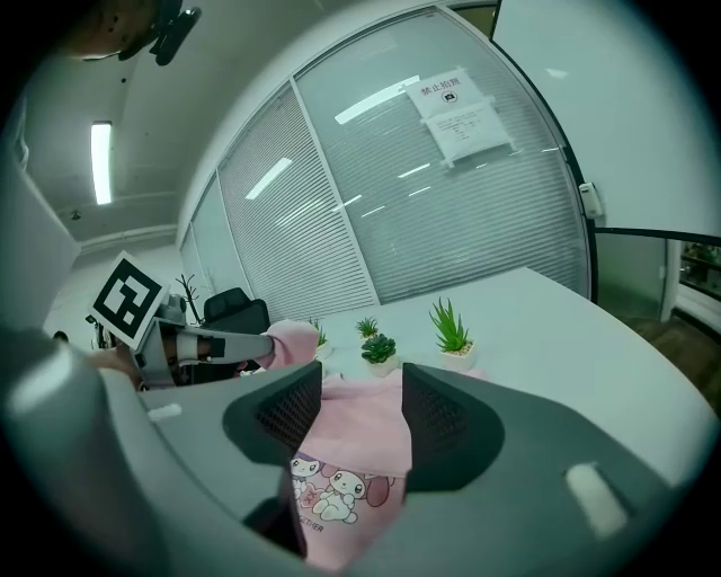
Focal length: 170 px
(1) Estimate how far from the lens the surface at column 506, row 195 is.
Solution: about 53.9 centimeters
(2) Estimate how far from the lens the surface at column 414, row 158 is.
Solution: about 64.4 centimeters
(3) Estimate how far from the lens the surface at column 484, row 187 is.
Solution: about 56.8 centimeters
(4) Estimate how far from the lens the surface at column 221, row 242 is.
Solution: about 141.8 centimeters
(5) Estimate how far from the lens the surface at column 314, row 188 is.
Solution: about 86.3 centimeters
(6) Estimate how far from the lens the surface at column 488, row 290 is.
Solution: about 49.4 centimeters
